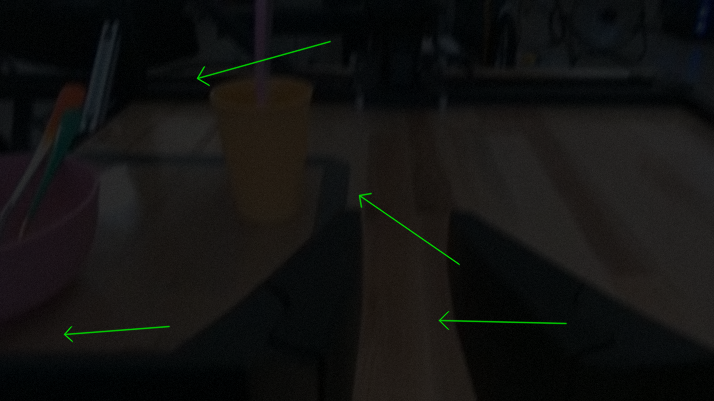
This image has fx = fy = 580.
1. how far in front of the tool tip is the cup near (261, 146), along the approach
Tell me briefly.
319 mm from the fingertips.
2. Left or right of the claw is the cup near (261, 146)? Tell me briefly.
Left!
